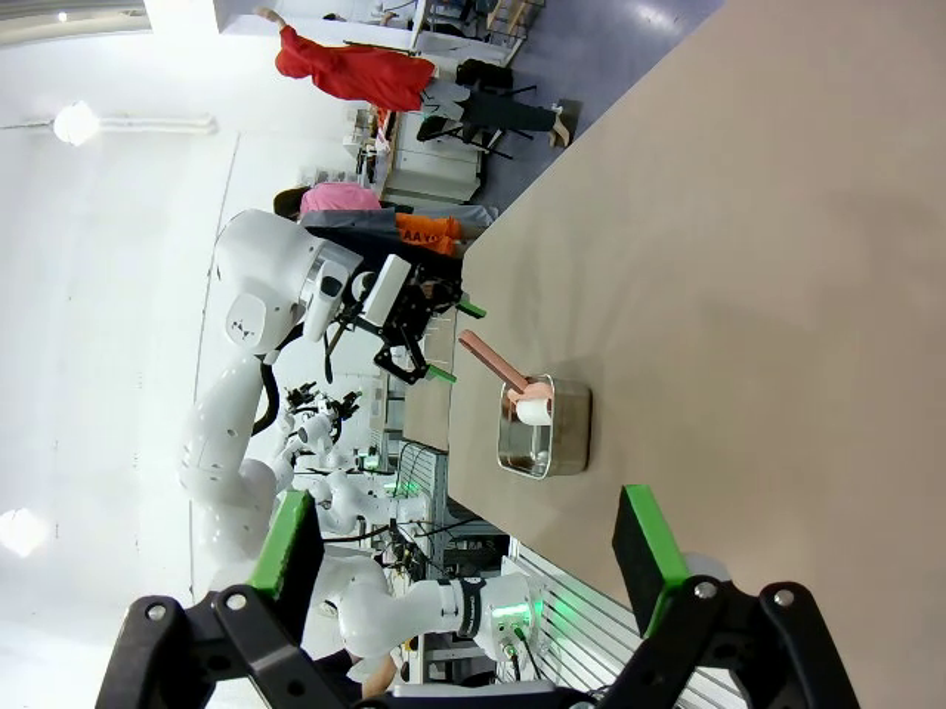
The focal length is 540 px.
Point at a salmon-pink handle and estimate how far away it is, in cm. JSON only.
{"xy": [484, 353], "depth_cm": 67.9}
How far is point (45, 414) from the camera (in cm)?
400.1
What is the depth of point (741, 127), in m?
0.40
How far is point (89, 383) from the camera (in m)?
4.19
